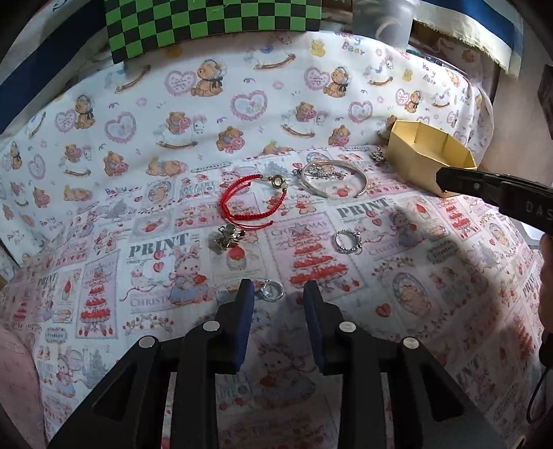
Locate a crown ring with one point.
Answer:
[347,241]

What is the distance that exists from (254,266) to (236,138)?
0.458ft

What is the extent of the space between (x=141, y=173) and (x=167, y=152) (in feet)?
0.14

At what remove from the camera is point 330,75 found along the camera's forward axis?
17.8 centimetres

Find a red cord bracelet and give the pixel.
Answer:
[254, 203]

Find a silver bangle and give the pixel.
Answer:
(333, 178)

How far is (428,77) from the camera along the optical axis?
0.18m

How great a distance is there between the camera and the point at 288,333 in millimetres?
110

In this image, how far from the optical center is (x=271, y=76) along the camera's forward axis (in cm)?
16.9

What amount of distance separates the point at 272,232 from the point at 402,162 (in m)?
0.17

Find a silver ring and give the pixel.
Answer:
[272,289]

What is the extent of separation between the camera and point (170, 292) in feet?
0.41

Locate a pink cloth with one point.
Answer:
(14, 382)

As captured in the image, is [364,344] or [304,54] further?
[304,54]

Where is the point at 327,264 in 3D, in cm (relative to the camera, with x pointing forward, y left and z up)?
(14.2, -3.5, -2.7)

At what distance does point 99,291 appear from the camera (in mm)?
122

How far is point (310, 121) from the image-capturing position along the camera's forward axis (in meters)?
0.22

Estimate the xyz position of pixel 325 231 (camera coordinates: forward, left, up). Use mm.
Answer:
(161, -37, -5)

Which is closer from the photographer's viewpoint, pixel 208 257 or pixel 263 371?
pixel 263 371

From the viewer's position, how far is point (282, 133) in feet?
0.73

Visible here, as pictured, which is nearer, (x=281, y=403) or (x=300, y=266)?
(x=281, y=403)

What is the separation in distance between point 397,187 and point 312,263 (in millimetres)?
136

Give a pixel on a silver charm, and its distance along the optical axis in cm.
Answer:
(228, 238), 15.2 cm
